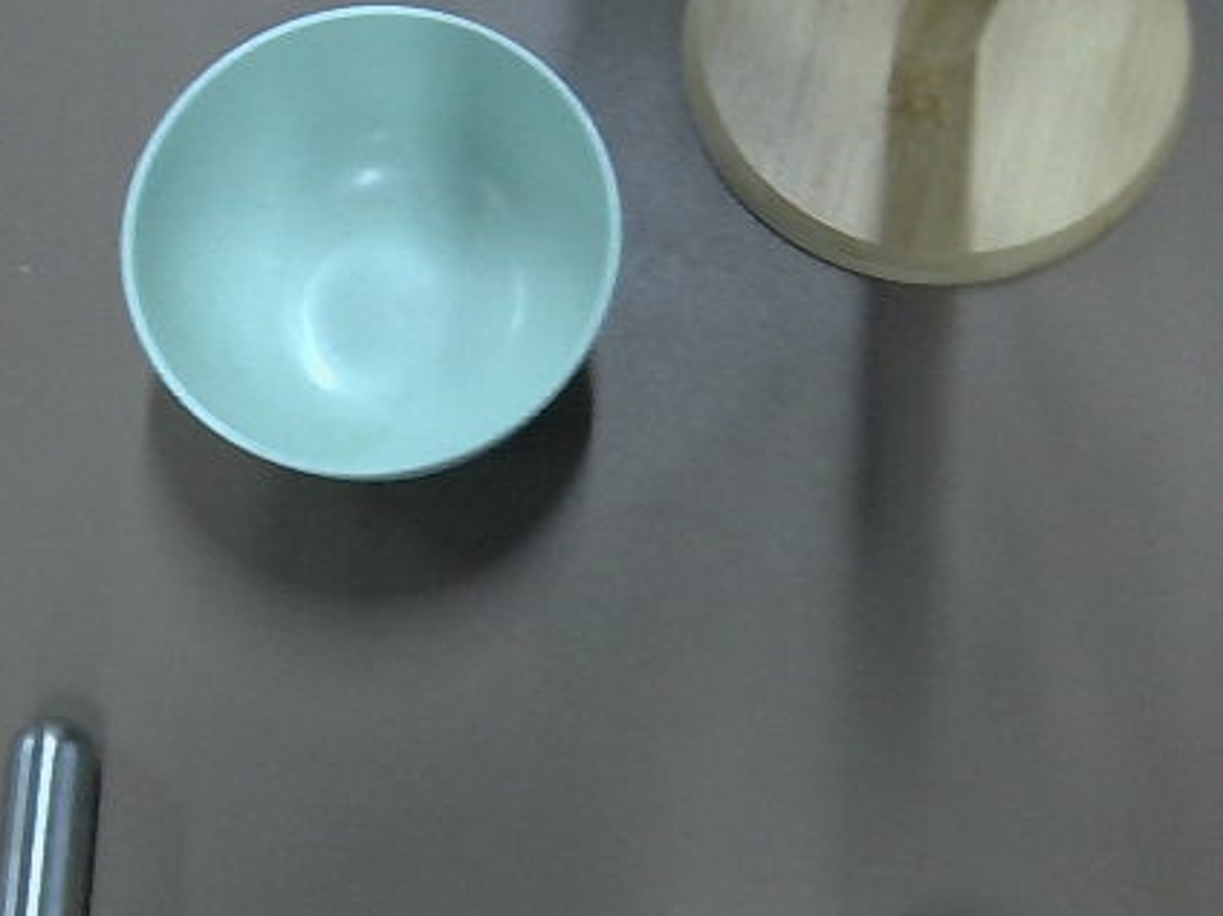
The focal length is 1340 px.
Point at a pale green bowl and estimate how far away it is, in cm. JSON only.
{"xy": [374, 221], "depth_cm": 41.1}
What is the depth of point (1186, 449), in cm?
38.1
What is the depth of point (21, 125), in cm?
43.7
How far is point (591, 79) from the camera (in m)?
0.422
